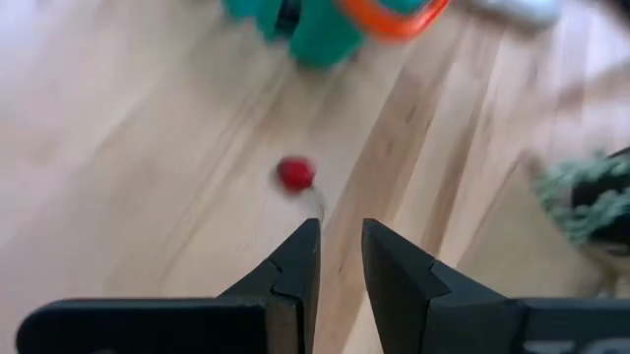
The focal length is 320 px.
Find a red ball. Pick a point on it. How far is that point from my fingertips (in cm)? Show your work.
Where the fingertips would meet: at (346, 235), depth ≈ 11.0 cm
Red ball: at (296, 170), depth ≈ 19.3 cm
Ahead = object depth − fingertip depth = 19.3 − 11.0 = 8.3 cm
Right of the fingertips ≈ -2.2 cm
Down from the fingertips ≈ -2.5 cm
Total distance = √(ahead² + right² + down²) = √(8.3² + (-2.2)² + (-2.5)²) = 8.9 cm
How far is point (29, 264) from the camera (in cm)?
14.6
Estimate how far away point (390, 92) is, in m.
0.261
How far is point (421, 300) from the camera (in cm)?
6.1
